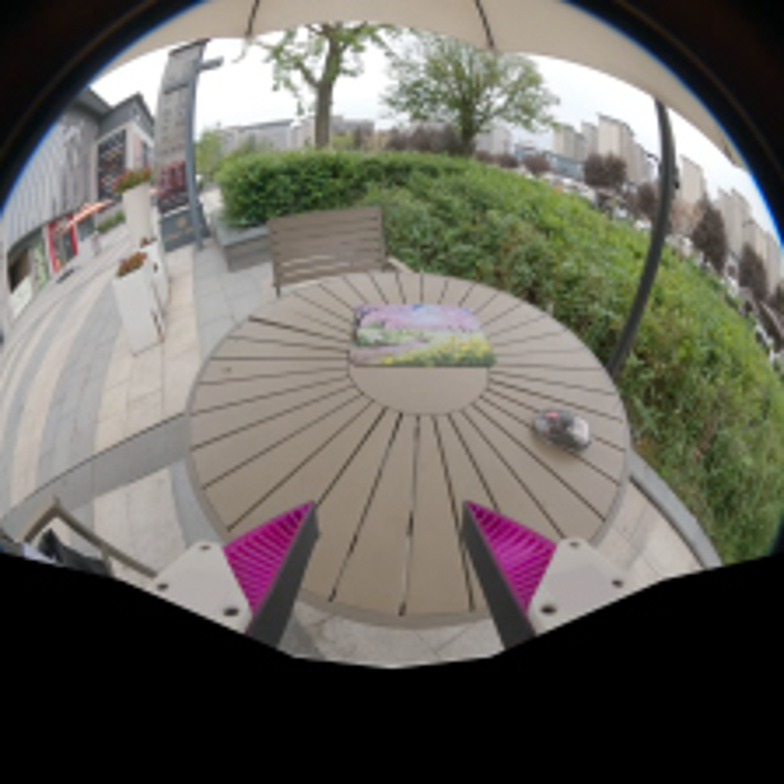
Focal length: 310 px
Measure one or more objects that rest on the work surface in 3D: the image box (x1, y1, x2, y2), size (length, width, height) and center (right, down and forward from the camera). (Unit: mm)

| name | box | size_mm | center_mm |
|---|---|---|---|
| computer mouse | [536, 410, 592, 452] | [93, 49, 36] | [266, 63, 422] |

